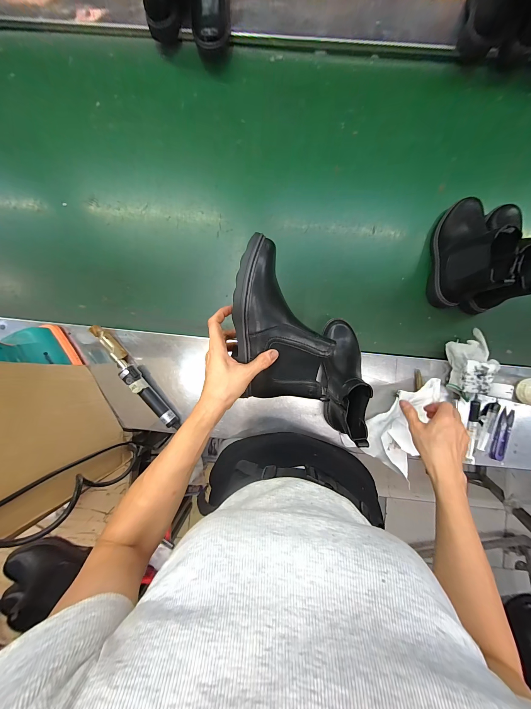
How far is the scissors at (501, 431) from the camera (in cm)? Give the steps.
Edge pixels: (511, 409), (495, 460)
Actual size across the line of sight ≈ 12.1 cm
Apparent size = sqrt((511 - 495)^2 + (460 - 409)^2) = 53 px
Focal length ≈ 250 px
Distance from the camera = focal length * actual size / apparent size = 250 * 12.1 / 53 = 57.1 cm
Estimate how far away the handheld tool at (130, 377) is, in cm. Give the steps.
Edge pixels: (91, 326), (179, 428)
Actual size across the line of sight ≈ 30.4 cm
Apparent size = sqrt((179 - 91)^2 + (428 - 326)^2) = 135 px
Distance from the camera = focal length * actual size / apparent size = 250 * 30.4 / 135 = 56.3 cm
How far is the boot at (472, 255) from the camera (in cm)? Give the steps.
Edge pixels: (476, 197), (476, 314)
Actual size across the line of sight ≈ 25.6 cm
Apparent size = 314 - 197 = 117 px
Distance from the camera = focal length * actual size / apparent size = 250 * 25.6 / 117 = 54.7 cm
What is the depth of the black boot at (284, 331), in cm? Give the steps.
Edge pixels: (260, 233), (257, 397)
Actual size across the line of sight ≈ 23.6 cm
Apparent size = sqrt((260 - 257)^2 + (397 - 233)^2) = 164 px
Distance from the camera = focal length * actual size / apparent size = 250 * 23.6 / 164 = 36.0 cm
